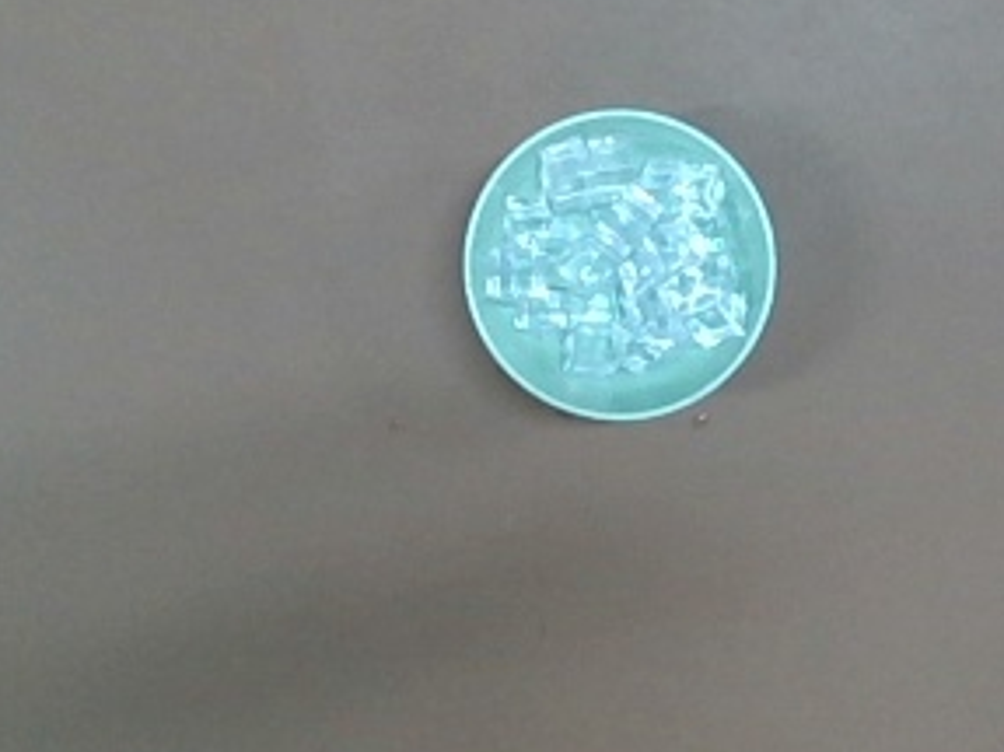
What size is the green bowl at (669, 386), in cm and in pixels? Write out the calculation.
Actual size ~ 13.8 cm
Edge pixels: (619, 110), (619, 421)
Size in the image = 421 - 110 = 311 px
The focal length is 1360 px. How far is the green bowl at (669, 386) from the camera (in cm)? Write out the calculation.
Depth = focal length * actual size / size in the image = 1360 * 13.8 / 311 = 60.3 cm
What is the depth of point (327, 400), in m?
0.640
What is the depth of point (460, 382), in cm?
64.1
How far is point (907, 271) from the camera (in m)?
0.641
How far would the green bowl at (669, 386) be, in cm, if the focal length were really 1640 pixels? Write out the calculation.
Depth = focal length * actual size / size in the image = 1640 * 13.8 / 311 = 72.8 cm
